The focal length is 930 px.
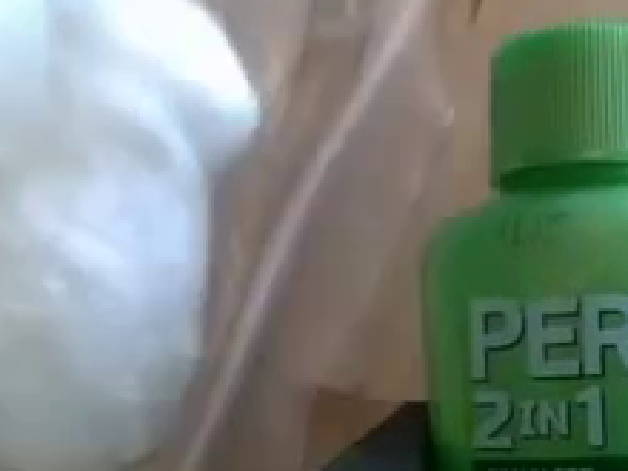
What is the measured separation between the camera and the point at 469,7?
0.125 m

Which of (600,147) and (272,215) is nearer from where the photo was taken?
(600,147)

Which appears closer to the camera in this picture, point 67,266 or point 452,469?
point 452,469

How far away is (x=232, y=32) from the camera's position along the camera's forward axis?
0.419 ft

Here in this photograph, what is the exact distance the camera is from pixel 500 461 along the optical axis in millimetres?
82

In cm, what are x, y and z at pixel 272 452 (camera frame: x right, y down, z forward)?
(-0.5, 2.8, 12.0)

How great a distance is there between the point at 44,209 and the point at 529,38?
0.055 meters

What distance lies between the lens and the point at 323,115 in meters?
0.125

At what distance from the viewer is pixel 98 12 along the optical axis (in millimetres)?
115

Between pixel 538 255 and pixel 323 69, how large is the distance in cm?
5.3

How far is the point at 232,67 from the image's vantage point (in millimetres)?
118

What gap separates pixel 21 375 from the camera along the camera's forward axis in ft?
0.346

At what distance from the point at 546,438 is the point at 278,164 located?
5.8cm

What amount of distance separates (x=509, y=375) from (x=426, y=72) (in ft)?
0.178

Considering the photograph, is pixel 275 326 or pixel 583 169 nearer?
pixel 583 169

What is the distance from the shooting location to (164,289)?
0.111m

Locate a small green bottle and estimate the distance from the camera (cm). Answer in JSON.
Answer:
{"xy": [592, 389], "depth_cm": 7.9}

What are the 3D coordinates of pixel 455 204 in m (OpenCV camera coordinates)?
(0.019, -0.004, 0.121)
